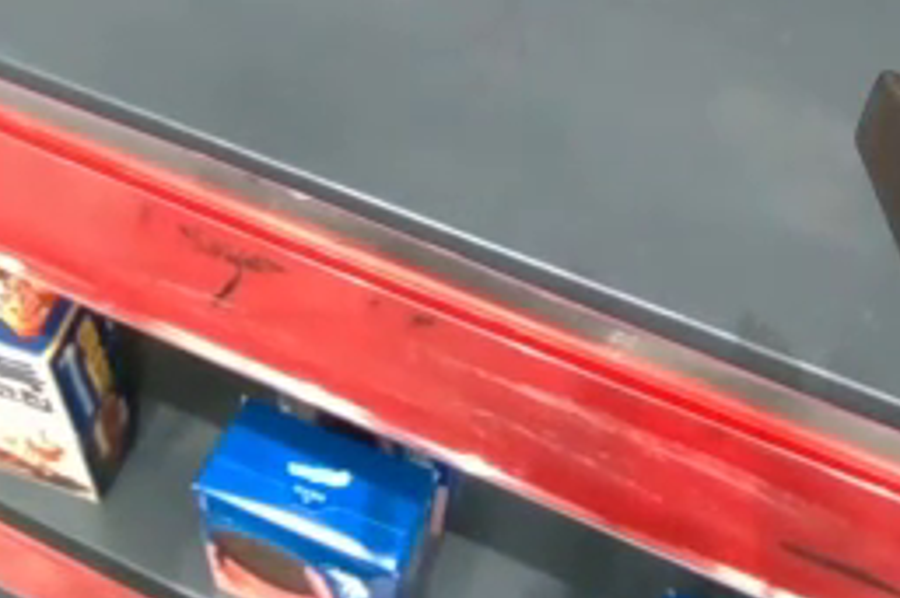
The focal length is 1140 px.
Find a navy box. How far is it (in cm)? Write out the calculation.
Position in the image: (309, 501)
Edge pixels: (201, 479), (417, 570)
Span in pixels = √((417 − 201)² + (570 − 479)²) = 234 px
Physical span ≈ 10.1 cm
Depth = focal length × physical span ÷ span in pixels = 1140 × 10.1 ÷ 234 = 49.2 cm
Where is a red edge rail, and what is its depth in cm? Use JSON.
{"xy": [29, 571], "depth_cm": 62.0}
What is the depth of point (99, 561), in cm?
59.3
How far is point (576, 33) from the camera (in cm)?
27.7
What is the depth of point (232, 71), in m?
0.269
